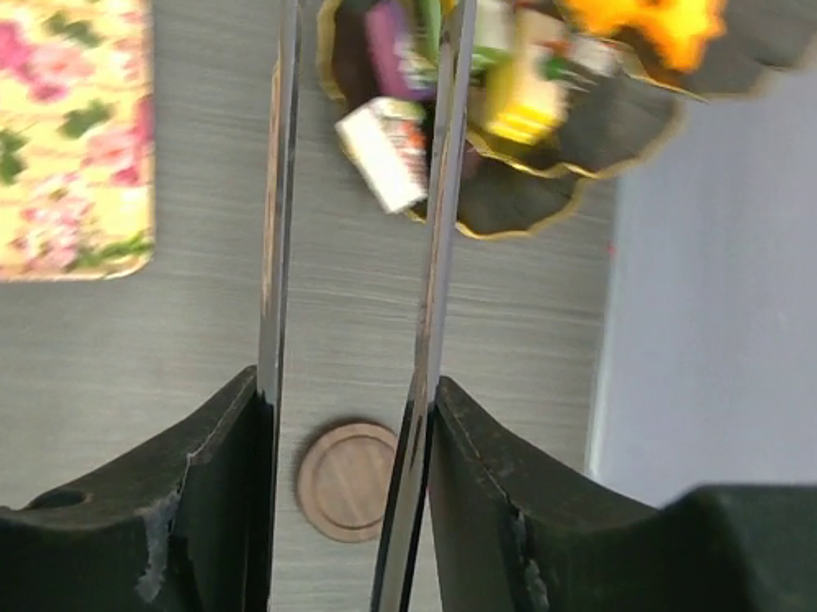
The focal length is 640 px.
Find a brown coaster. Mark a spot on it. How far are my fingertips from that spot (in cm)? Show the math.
Where the fingertips would meet: pixel (345, 386), depth ≈ 14.9 cm
Brown coaster: pixel (346, 468), depth ≈ 46.7 cm
Ahead = object depth - fingertip depth = 46.7 - 14.9 = 31.8 cm
Right of the fingertips ≈ -0.6 cm
Down from the fingertips ≈ 9.9 cm
Straight-line distance = √(ahead² + right² + down²) = √(31.8² + (-0.6)² + 9.9²) = 33.3 cm
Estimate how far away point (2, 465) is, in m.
0.418
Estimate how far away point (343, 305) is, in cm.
48.3
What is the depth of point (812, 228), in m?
0.426
